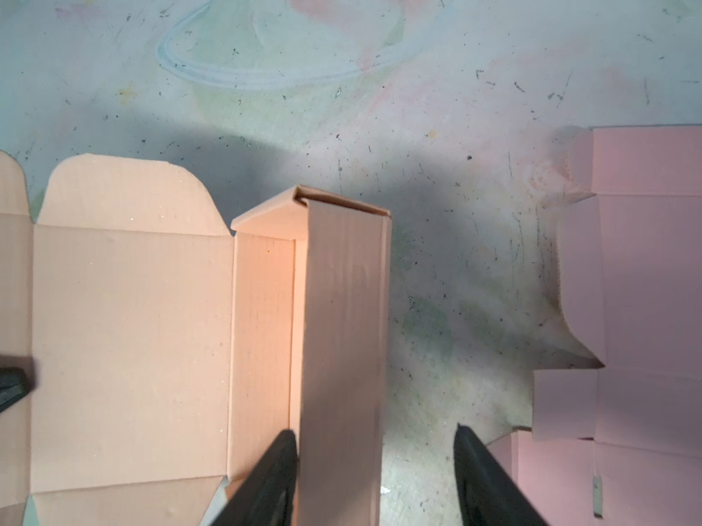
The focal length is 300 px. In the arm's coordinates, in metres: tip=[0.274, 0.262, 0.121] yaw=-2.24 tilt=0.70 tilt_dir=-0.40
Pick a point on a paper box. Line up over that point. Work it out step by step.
Paper box: pixel (191, 339)
Where the gripper would land: (403, 389)
Error right in the image ≈ -0.121 m
Error up in the image ≈ 0.030 m
Image right, in the arm's axes = (cos(yaw), sin(yaw)) = (cos(-2.24), sin(-2.24)) = (-0.620, -0.784)
Image up, in the arm's axes = (-sin(yaw), cos(yaw)) = (0.784, -0.620)
Move = error right * image right + error up * image up = -0.121 * (-0.620, -0.784) + 0.030 * (0.784, -0.620) = (0.099, 0.076) m
Target = tip + move = (0.274, 0.262) + (0.099, 0.076) = (0.373, 0.338) m
Length of the move = sqrt(0.099^2 + 0.076^2) = 0.125 m
Already lined up (within 0.02 m)? 0.125 >= 0.02, so no
